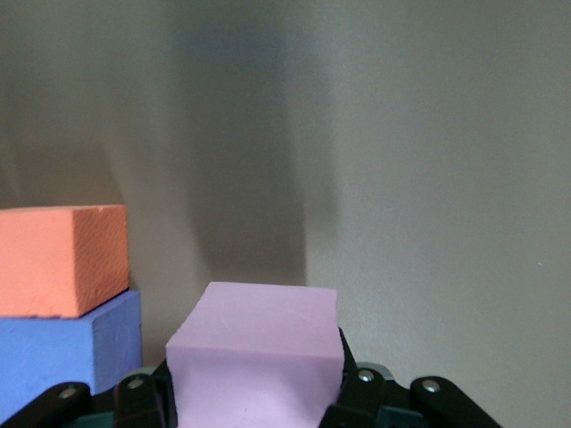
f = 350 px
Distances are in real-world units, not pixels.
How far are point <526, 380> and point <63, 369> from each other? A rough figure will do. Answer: Roughly 0.30 meters.
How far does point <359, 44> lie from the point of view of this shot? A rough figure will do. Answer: 0.23 meters.
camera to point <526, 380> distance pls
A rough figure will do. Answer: Somewhere near 0.24 meters.
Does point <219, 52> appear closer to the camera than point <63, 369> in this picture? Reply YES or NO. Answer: NO.
